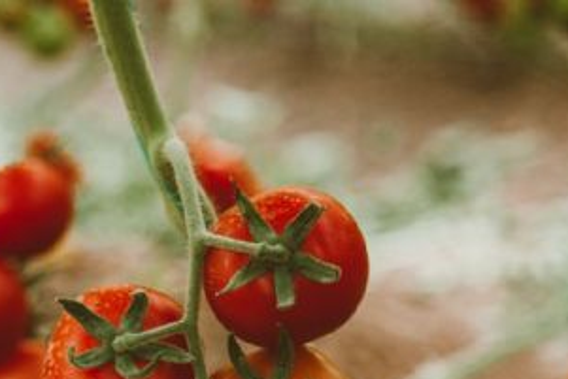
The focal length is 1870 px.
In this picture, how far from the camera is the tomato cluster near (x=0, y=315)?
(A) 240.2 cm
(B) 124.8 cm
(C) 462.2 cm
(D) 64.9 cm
D

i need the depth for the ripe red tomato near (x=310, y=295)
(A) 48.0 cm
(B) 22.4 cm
A

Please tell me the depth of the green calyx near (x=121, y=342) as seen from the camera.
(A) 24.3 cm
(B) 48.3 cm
B

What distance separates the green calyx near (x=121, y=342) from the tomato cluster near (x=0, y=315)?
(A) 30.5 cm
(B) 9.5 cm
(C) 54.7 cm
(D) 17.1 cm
D

